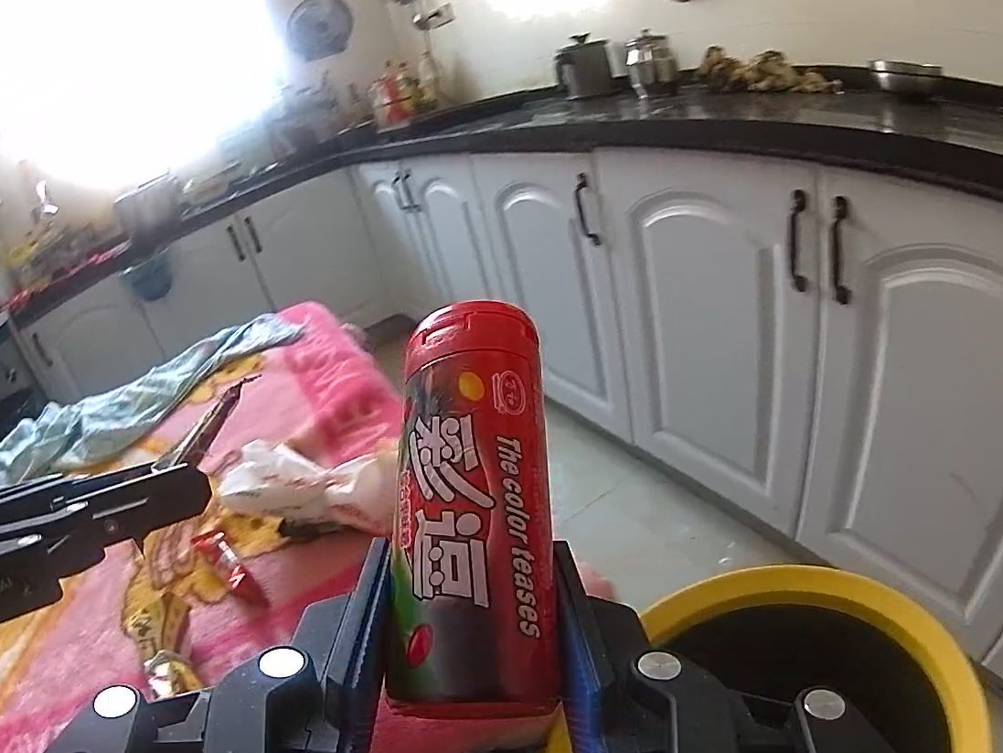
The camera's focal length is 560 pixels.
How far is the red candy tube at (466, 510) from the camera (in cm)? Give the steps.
Real size ~ 3.0 cm
Opposite edges: (397, 510), (549, 510)
Apparent size = 549 - 397 = 152 px
Depth = focal length * real size / apparent size = 560 * 3.0 / 152 = 11.1 cm
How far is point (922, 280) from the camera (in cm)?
43.0
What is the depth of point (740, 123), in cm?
52.6
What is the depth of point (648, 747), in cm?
6.6
